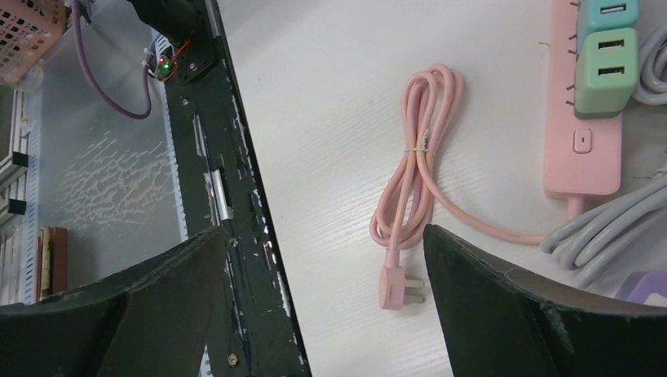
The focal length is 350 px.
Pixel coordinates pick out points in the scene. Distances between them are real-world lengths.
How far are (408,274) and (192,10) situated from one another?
1.572ft

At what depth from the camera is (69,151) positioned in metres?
0.624

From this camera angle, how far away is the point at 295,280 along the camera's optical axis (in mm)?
356

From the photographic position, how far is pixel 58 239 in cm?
53.5

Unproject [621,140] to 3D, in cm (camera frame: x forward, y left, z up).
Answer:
(24.1, -19.5, 3.3)

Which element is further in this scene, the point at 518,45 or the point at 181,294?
the point at 518,45

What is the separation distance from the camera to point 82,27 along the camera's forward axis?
0.733 metres

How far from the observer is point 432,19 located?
1.181 feet

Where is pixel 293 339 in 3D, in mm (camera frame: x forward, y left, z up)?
(340, 39, -148)

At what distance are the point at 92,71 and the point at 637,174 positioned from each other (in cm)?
82.1

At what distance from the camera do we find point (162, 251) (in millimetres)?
449

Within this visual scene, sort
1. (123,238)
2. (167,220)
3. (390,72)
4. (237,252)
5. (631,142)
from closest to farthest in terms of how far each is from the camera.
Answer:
1. (631,142)
2. (390,72)
3. (237,252)
4. (167,220)
5. (123,238)

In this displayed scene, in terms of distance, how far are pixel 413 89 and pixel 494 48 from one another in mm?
80

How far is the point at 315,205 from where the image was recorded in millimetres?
368

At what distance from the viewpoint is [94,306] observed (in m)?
0.067

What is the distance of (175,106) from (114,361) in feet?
1.646

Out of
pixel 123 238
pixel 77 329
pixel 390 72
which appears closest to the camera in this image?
pixel 77 329

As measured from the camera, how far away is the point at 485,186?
0.976ft

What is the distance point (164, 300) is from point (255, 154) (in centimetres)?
34.2

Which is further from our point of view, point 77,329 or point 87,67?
point 87,67

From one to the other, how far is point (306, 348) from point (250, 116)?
0.916 feet

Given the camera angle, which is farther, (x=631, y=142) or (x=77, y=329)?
(x=631, y=142)

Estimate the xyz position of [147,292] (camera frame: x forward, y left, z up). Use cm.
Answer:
(8.4, 4.5, -2.5)
